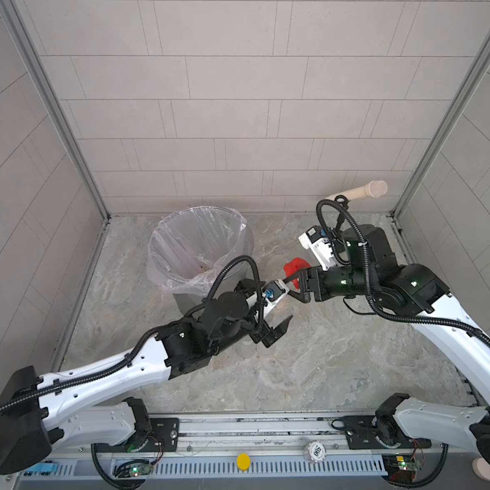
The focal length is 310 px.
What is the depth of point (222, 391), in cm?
80.9
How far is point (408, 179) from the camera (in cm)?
113.1
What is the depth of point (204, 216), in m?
0.868
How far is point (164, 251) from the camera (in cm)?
80.2
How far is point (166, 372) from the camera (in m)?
0.490
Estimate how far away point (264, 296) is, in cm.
55.3
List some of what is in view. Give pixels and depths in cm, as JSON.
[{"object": "clear plastic bin liner", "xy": [184, 245], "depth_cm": 88.9}]
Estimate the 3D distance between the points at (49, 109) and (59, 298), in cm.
56.3
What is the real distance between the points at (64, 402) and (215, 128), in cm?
82.9
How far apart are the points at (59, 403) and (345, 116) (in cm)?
99.6
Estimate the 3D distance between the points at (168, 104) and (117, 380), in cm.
77.5
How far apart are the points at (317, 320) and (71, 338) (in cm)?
73.5
